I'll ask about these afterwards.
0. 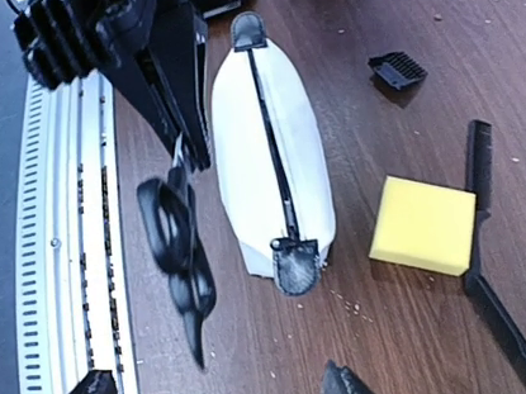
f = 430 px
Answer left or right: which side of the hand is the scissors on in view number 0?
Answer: Left
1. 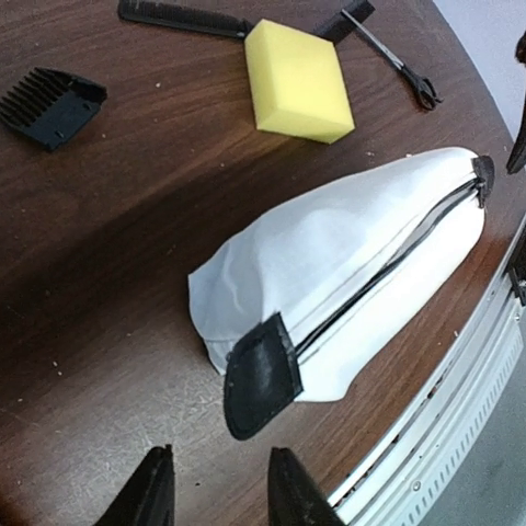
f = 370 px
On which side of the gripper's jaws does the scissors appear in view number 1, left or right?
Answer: Right
